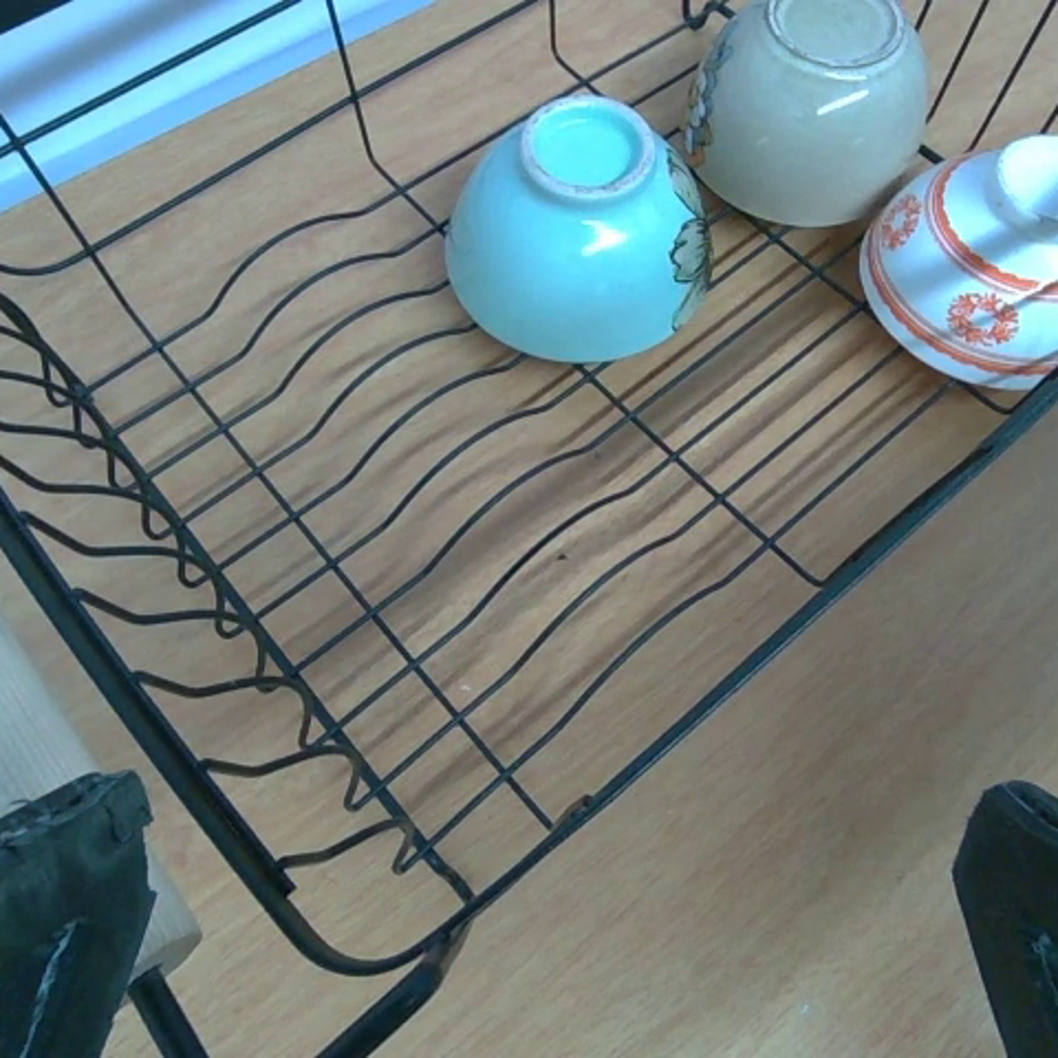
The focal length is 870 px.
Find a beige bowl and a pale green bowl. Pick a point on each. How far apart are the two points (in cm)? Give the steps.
Beige bowl: at (812, 111), depth ~ 35.8 cm
Pale green bowl: at (574, 239), depth ~ 33.3 cm
Gap across the image ~ 11.8 cm
Depth gap = 35.8 - 33.3 = 2.5 cm
Total distance = sqrt(gap across the image**2 + depth gap**2) = sqrt(11.8**2 + 2.5**2) = 12.1 cm
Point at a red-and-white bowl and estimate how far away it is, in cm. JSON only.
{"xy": [986, 276], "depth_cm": 33.5}
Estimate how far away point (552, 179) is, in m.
0.33
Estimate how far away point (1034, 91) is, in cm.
46.5
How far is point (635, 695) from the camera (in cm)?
33.2
